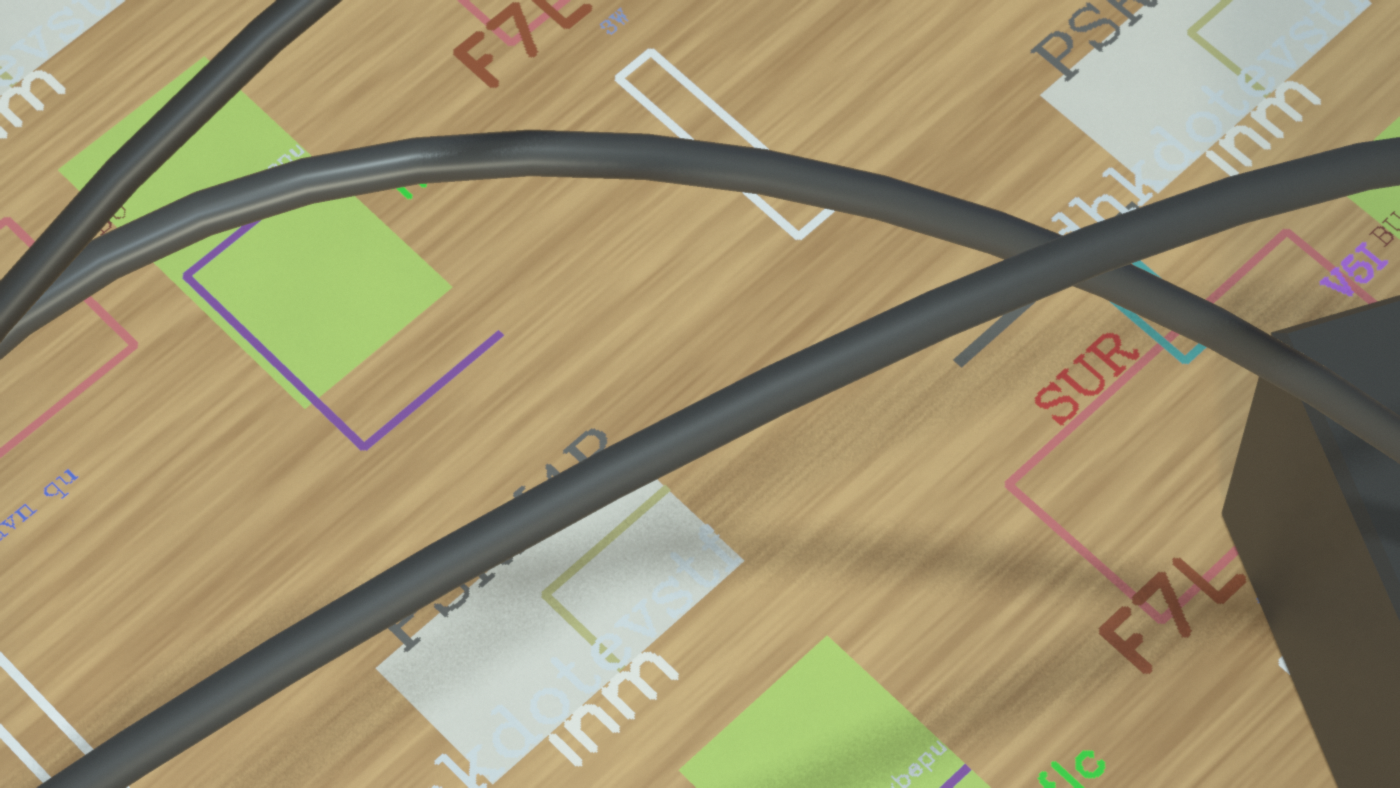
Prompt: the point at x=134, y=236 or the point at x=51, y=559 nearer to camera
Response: the point at x=134, y=236

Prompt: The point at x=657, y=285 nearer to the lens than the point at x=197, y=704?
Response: no

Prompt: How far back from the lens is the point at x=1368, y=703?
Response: 61.9 cm

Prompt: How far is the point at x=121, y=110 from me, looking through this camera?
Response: 72.4 cm

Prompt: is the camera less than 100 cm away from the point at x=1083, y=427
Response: yes

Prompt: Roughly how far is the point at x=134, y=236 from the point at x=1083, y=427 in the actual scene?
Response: 25.8 cm

